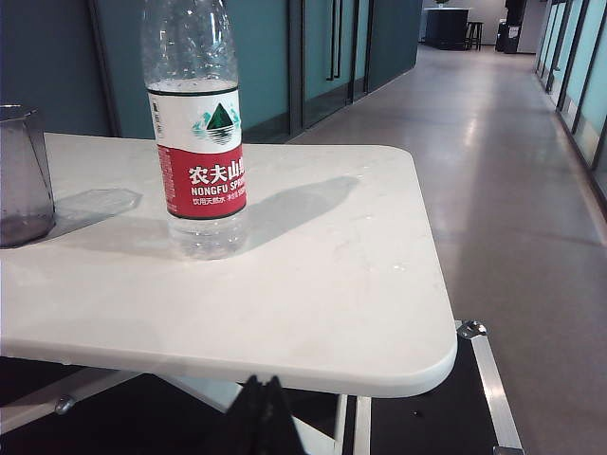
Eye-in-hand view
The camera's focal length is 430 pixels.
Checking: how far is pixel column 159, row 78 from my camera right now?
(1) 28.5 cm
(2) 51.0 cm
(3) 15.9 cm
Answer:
(1)
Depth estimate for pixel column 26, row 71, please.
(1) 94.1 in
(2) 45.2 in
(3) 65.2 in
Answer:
(3)
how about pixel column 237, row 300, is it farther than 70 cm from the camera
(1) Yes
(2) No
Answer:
(2)
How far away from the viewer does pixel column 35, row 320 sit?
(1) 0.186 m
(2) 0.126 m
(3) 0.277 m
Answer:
(3)
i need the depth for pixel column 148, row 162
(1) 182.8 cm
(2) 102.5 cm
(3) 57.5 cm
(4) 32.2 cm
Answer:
(3)
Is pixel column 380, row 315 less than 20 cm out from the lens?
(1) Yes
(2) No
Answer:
(2)
